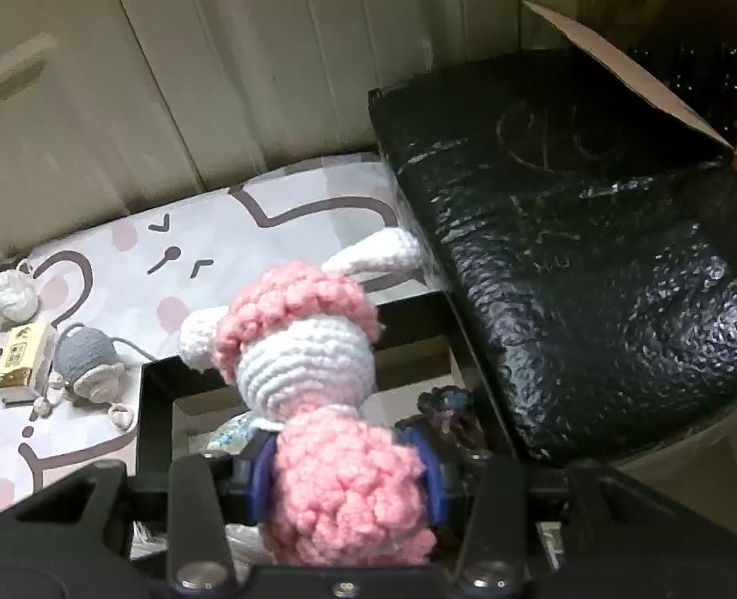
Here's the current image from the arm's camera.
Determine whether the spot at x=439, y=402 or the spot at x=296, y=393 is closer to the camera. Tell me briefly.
The spot at x=296, y=393 sits closer.
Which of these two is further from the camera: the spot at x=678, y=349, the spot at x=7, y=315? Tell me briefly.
It's the spot at x=7, y=315.
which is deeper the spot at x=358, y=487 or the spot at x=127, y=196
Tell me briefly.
The spot at x=127, y=196 is further away.
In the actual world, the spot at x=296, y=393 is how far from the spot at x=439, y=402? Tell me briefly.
Close to 0.156 m.
